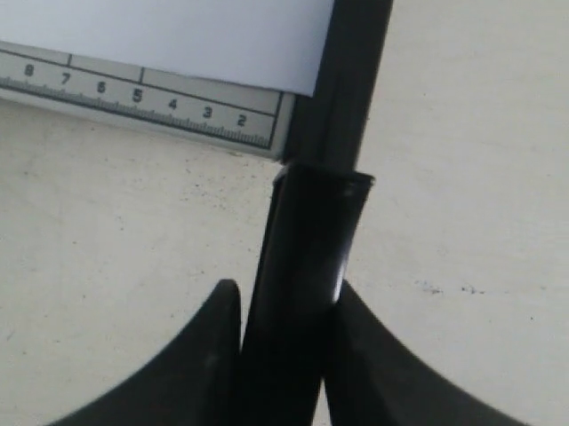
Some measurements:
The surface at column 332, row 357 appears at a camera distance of 9.9 centimeters.
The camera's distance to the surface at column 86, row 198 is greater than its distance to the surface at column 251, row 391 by 6.5 centimeters.
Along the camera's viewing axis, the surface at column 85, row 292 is 16.5 centimeters out.
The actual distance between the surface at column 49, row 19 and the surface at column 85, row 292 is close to 9.6 centimeters.
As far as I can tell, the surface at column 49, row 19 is 12.2 centimeters from the camera.
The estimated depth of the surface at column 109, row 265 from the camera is 16.5 centimeters.
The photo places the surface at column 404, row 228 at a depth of 16.9 centimeters.
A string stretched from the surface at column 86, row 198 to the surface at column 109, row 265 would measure 2.7 centimeters.
